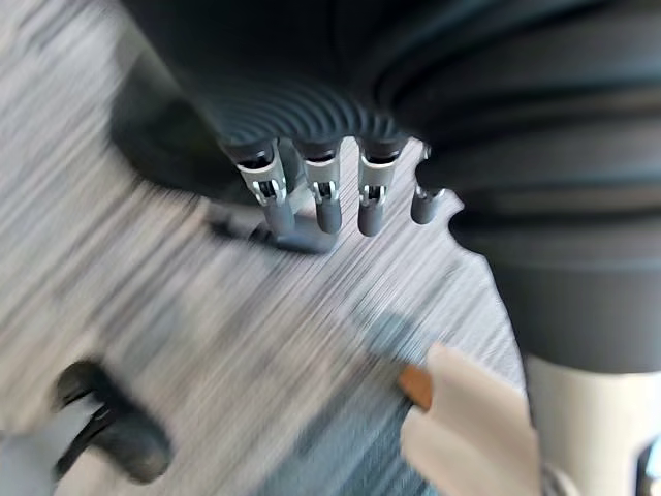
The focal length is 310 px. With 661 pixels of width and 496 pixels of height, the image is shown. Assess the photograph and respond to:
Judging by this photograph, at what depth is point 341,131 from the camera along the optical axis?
87 mm

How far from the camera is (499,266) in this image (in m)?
0.065

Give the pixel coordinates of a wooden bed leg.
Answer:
(415,385)

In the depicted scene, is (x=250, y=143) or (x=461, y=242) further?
(x=250, y=143)

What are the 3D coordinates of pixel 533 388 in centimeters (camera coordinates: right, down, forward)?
(4.8, 3.2, 7.7)

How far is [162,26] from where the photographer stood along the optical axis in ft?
0.198

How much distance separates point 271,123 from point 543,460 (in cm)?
11.4

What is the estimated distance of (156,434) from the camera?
0.435 m

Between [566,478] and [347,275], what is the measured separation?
16.13 inches

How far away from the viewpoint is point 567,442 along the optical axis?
0.073 m

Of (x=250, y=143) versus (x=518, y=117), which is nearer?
(x=518, y=117)

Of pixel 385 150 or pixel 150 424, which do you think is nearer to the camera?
pixel 385 150

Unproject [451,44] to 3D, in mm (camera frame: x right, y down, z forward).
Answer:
(18, -34, 50)

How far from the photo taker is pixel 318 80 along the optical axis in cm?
6.9

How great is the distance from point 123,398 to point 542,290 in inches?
21.10

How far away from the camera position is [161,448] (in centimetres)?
43.3

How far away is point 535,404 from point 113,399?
0.524m

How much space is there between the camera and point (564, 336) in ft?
0.207
